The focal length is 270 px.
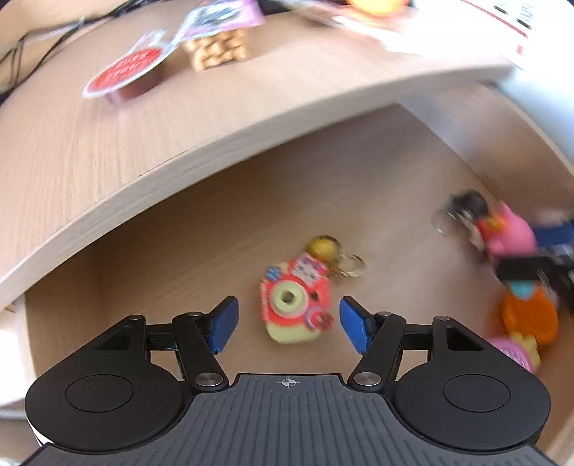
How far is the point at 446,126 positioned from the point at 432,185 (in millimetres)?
74

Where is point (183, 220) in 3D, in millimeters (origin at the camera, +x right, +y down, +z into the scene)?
(-98, -20, 234)

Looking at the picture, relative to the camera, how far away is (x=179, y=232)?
0.230 m

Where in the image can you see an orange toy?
(529, 317)

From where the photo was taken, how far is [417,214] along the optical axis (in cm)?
23.5

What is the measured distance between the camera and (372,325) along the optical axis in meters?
0.100

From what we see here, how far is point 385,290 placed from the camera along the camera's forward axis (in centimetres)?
20.2

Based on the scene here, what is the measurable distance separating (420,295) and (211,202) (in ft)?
0.659

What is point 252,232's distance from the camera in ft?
0.767

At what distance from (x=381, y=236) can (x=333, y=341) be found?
0.099 m

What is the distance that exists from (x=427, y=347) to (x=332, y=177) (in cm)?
20.3

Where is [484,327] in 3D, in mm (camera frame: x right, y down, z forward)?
(166, 72, 179)

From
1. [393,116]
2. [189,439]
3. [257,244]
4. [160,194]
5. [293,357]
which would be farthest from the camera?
[393,116]

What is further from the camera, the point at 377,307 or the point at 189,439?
the point at 377,307

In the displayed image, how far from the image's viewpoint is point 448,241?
0.715 ft

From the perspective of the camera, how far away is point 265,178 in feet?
0.843

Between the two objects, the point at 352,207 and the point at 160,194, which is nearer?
the point at 160,194

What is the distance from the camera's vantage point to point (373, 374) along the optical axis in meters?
0.064

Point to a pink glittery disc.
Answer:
[513,351]
